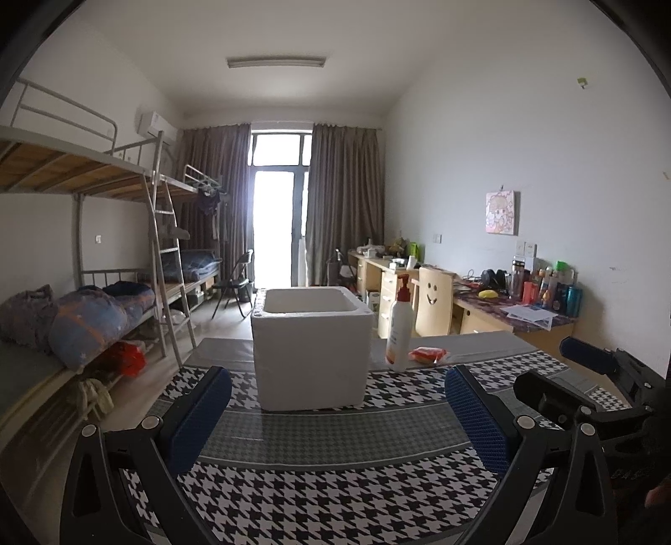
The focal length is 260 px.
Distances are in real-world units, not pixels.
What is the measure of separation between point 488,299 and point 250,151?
3862 millimetres

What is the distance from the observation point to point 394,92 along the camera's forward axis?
2.79 meters

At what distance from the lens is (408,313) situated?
488mm

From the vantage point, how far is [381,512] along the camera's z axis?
0.650ft

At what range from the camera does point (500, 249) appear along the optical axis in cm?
151.4

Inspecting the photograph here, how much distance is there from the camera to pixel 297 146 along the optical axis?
3.67 meters

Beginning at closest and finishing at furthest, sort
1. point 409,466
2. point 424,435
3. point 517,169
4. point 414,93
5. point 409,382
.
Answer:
1. point 409,466
2. point 424,435
3. point 409,382
4. point 517,169
5. point 414,93

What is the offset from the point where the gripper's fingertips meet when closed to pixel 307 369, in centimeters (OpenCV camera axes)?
(-4.4, 7.8, 23.1)

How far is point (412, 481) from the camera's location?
0.783ft

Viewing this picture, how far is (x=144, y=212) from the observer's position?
8.728ft

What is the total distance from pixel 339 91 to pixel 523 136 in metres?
2.81

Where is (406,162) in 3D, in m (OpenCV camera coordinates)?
(0.891, -1.687, 2.975)

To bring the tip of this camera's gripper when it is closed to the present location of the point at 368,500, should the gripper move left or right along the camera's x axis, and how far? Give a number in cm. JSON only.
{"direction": "right", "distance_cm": 3.4}

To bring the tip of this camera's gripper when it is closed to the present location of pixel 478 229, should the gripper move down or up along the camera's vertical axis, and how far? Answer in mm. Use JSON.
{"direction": "up", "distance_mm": 513}

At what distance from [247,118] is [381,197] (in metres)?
2.52

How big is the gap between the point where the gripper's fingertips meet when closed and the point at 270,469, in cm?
23.5

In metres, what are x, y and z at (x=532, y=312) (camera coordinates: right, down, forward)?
(0.886, 0.096, 0.927)

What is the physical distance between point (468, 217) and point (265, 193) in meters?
3.04

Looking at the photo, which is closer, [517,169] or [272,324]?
[272,324]

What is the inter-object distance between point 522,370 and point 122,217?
11.794ft

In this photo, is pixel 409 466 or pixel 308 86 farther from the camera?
pixel 308 86

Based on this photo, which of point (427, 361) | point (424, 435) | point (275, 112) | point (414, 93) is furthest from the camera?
point (275, 112)

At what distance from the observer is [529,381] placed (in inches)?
4.15

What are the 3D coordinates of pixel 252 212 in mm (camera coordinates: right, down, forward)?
(-1304, -1216, 3696)

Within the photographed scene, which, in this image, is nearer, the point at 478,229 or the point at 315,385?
the point at 315,385

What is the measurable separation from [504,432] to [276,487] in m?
0.27

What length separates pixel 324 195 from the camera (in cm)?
373.6
